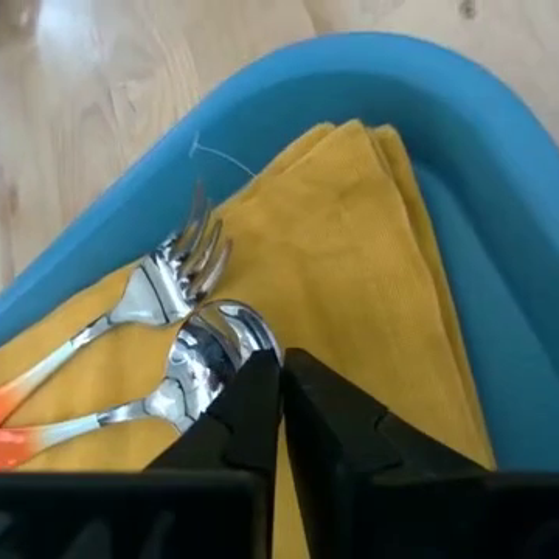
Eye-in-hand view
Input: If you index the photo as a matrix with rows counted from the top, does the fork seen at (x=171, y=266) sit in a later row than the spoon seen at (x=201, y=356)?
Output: no
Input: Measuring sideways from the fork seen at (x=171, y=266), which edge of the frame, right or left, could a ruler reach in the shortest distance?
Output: left
